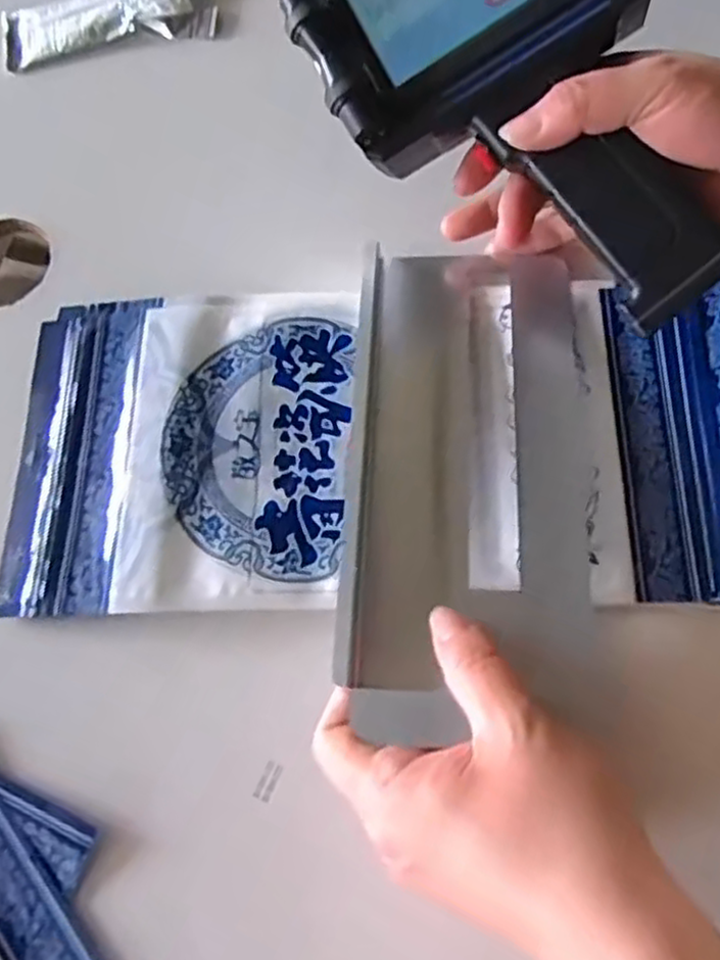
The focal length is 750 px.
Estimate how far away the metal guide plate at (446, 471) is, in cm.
34.0
